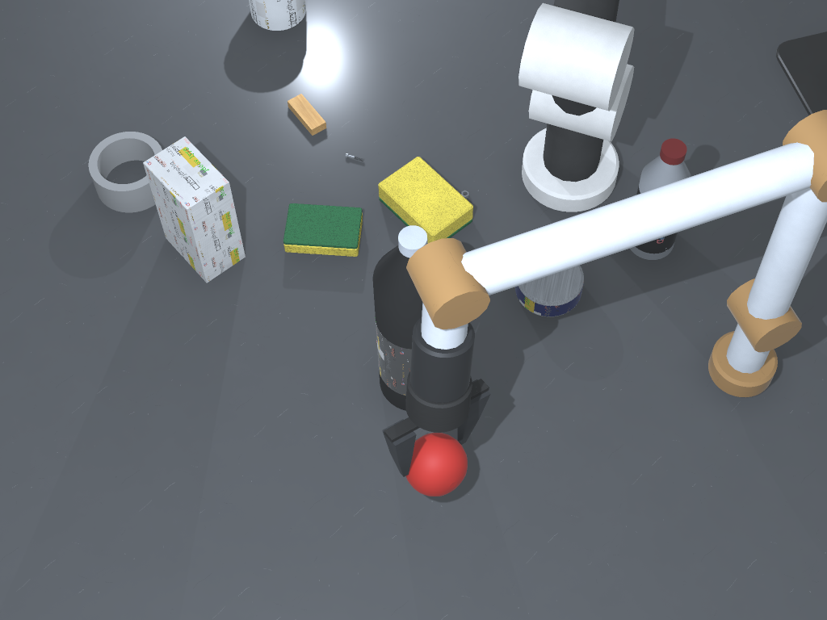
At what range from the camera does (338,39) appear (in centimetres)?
190.3

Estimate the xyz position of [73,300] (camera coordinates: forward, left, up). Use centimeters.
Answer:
(167.9, 43.5, 1.2)

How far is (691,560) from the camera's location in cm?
149.2

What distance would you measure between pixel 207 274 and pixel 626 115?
619mm

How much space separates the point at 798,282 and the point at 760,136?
0.452 meters

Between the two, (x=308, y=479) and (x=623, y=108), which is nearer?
(x=308, y=479)

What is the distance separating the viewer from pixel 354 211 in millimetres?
1716

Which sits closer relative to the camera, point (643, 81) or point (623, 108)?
point (623, 108)

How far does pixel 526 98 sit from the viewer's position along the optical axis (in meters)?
1.843

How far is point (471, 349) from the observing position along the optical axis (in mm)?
1307

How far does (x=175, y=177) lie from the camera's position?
157.4cm

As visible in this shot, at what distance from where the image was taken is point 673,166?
1.561m

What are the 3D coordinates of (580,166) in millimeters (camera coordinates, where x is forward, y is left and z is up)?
(1698, -215, 185)

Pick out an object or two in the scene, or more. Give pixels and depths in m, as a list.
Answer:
- box (195, 208): 1.561 m
- block (307, 114): 1.816 m

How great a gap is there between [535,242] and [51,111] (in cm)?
89.4

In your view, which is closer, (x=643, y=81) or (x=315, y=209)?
(x=315, y=209)

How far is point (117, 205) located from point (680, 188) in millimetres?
816

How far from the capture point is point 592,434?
5.166 ft
